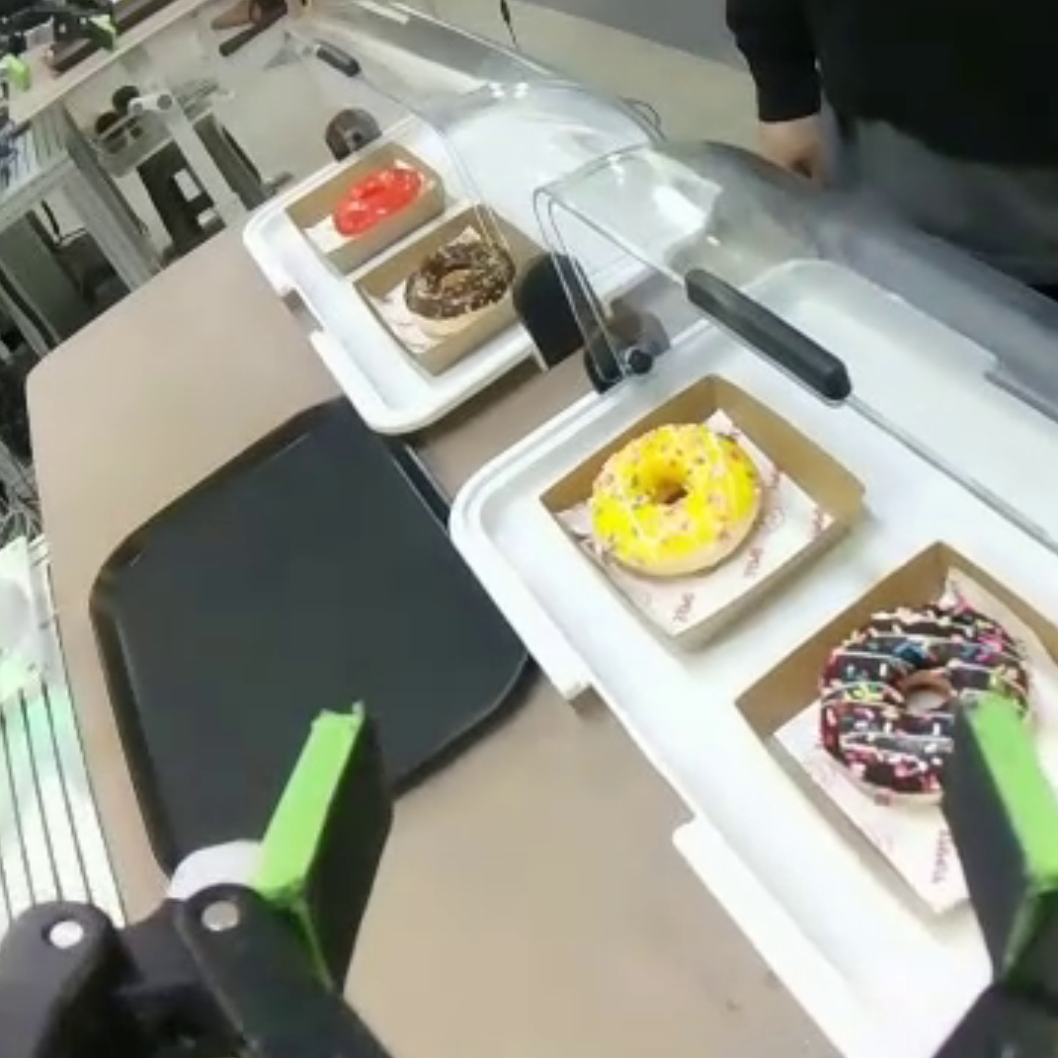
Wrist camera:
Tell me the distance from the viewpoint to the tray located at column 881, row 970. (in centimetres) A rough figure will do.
38

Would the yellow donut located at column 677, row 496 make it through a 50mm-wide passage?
No

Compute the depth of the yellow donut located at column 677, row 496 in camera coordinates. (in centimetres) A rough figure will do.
59

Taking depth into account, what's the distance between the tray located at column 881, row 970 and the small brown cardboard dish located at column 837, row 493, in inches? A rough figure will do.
10

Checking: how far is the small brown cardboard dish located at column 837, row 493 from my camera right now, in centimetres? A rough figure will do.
55

